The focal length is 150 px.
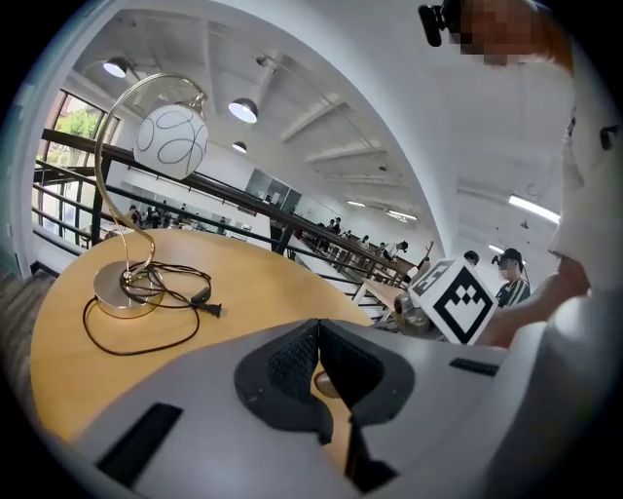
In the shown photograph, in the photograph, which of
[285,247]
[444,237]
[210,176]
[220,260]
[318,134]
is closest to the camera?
[220,260]

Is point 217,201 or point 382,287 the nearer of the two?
point 382,287

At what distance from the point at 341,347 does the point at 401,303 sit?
122 mm

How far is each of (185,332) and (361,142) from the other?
4128mm

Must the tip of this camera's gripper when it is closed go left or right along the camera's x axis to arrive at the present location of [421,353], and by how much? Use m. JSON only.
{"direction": "right", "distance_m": 0.046}

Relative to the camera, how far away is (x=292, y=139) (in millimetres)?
4448

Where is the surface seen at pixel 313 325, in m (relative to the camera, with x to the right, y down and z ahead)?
(0.001, 0.055, 0.099)

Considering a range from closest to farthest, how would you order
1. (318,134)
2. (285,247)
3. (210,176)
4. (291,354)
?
(291,354), (285,247), (318,134), (210,176)

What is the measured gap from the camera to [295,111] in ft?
9.89

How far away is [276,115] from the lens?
3.39m

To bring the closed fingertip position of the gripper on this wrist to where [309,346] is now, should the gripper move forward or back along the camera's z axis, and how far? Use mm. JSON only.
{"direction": "back", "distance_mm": 19}

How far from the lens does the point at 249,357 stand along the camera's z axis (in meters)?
0.06

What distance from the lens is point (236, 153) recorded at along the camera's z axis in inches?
174.85

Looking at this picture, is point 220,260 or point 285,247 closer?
point 220,260

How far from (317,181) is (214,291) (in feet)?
19.82

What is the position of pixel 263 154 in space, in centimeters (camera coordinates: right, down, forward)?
(-180.5, -340.7, 465.9)

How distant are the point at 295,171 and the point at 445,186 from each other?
486.8 cm

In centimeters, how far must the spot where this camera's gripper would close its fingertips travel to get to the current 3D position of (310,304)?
42.5

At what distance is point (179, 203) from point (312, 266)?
5.17 meters

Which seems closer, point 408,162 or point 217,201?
point 408,162

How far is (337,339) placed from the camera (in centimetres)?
8.6

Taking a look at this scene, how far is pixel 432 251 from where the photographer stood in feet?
13.69

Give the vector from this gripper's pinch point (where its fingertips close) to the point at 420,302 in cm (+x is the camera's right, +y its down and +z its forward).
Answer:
(9.5, -0.1, 1.0)

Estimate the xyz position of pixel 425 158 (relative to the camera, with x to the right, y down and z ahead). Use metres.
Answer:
(1.509, -1.211, 1.507)

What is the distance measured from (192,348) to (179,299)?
0.379ft

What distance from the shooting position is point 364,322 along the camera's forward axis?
1.832 ft

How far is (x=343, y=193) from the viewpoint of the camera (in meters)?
5.67
